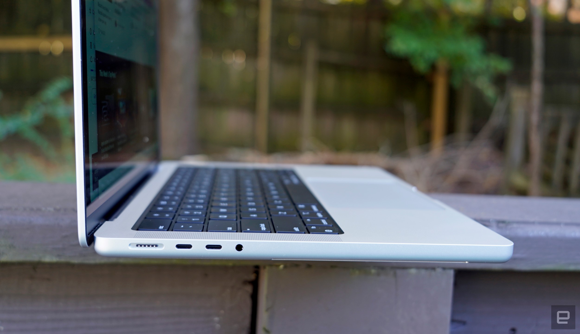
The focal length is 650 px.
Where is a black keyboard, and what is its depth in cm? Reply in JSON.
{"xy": [236, 203], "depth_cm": 42.8}
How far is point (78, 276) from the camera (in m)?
0.42
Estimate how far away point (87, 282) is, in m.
0.42
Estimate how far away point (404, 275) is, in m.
0.42
